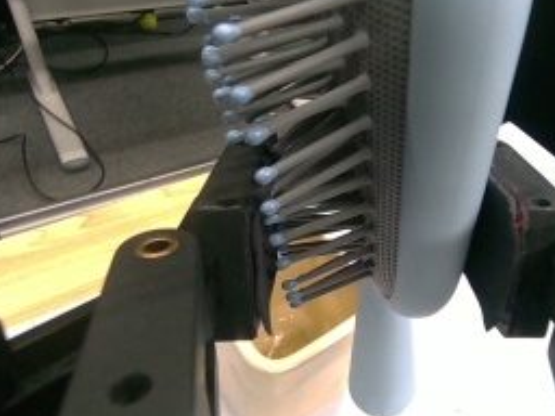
From where the picture was taken, the cream square cup located at 287,367 is about 21.9 cm away.
In this image, the depth of point 35,263 is roughly 40.0 cm.
Measured point to point, point 174,315 and the cream square cup located at 287,367 are 16.6 cm apart.
From where the picture was taken, point 148,161 is about 143.9 cm away.
